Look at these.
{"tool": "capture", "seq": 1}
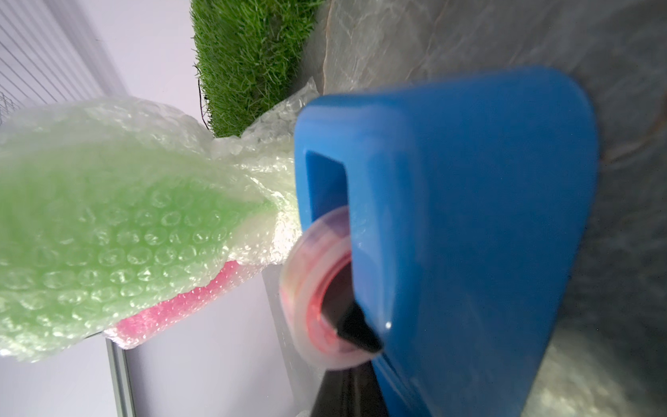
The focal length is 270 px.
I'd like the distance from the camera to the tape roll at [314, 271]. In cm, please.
6.2
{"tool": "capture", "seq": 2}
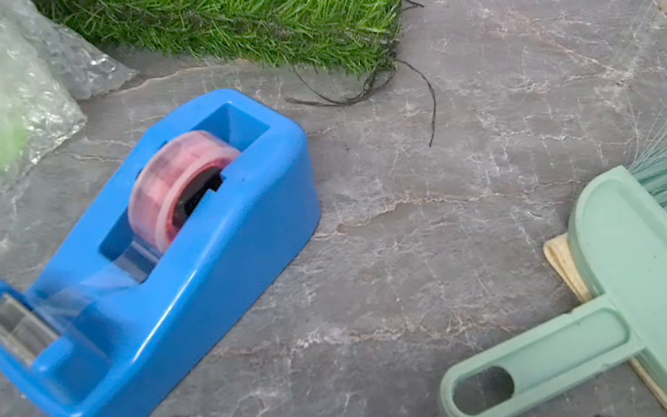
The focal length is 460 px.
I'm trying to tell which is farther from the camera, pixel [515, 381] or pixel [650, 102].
pixel [650, 102]
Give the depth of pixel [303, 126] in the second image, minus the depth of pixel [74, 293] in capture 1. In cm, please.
12.0
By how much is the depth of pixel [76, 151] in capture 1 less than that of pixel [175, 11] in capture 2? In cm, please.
13.1
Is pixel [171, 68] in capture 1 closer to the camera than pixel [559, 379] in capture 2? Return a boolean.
false
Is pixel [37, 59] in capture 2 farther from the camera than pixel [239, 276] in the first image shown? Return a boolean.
false
